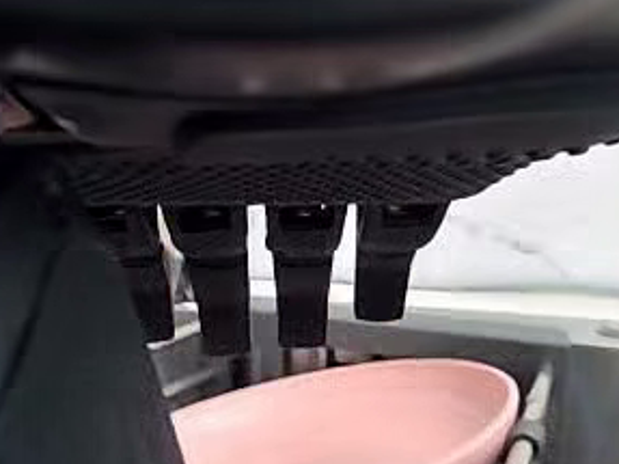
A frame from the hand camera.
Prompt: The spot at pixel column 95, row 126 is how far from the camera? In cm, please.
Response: I'd estimate 6.5 cm.

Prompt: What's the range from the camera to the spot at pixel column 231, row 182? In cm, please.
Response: The camera is 8.6 cm from the spot at pixel column 231, row 182.

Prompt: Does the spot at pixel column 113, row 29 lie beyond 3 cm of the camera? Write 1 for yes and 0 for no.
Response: 1

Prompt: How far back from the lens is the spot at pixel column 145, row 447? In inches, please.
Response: I'd say 2.8 in.

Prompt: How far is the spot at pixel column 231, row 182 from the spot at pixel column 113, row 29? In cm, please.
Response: It comes to 3.4 cm.

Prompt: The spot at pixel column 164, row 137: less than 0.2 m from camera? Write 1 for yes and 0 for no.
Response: 1

